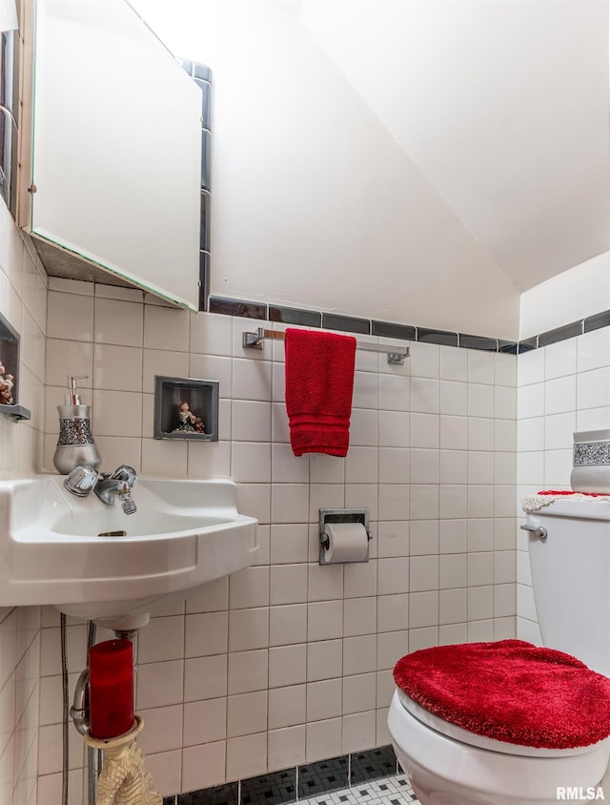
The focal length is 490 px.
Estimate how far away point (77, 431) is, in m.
1.165
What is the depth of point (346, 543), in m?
1.463
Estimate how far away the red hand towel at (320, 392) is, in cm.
140.4
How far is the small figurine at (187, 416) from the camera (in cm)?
137.3
